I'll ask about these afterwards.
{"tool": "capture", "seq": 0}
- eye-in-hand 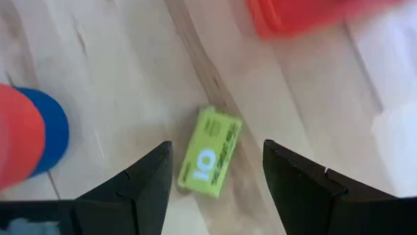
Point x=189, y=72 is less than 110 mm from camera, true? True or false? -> False
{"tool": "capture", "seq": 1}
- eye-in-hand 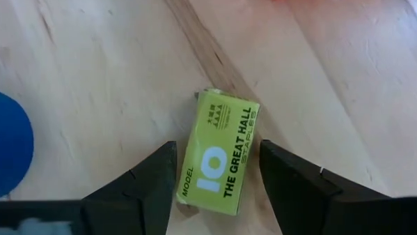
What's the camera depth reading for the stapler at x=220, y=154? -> 104 mm
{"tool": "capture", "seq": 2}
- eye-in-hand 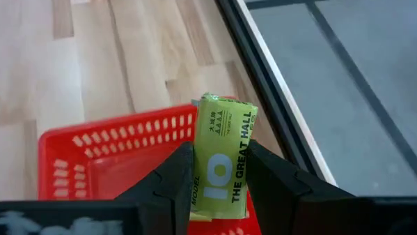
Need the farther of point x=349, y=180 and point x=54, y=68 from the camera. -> Point x=349, y=180
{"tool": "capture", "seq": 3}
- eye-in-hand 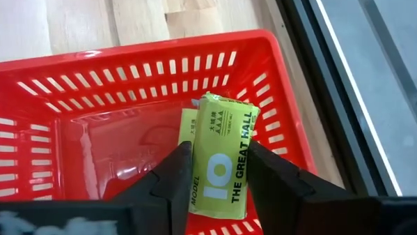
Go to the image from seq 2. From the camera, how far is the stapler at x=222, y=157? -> 104 mm
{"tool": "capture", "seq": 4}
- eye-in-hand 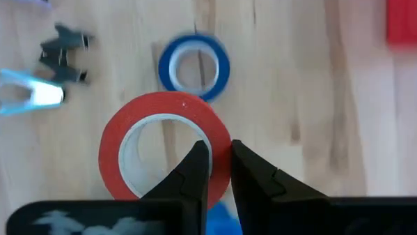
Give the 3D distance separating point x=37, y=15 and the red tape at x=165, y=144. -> 177 mm
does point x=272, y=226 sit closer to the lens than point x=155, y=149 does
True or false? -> True
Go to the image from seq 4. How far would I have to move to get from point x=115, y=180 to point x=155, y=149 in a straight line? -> 111 mm
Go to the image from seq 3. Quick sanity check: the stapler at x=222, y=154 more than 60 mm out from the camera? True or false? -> True
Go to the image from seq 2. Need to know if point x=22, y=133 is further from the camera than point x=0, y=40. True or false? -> False
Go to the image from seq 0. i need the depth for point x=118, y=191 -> 61 mm
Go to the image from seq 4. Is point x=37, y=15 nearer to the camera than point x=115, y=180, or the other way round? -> Point x=115, y=180
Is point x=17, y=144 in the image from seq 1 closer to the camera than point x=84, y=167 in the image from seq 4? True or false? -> True
